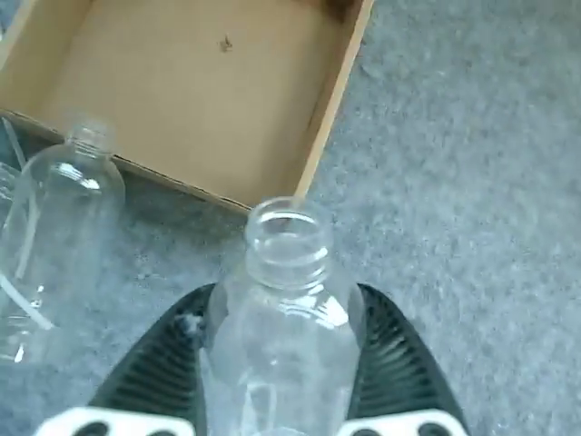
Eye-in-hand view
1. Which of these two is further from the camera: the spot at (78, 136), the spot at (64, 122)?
the spot at (64, 122)
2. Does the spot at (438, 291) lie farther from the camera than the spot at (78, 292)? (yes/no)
yes
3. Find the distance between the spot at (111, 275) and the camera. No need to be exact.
around 217 mm
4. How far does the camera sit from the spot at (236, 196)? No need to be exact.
around 235 mm
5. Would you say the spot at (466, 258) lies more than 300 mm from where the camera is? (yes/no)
no
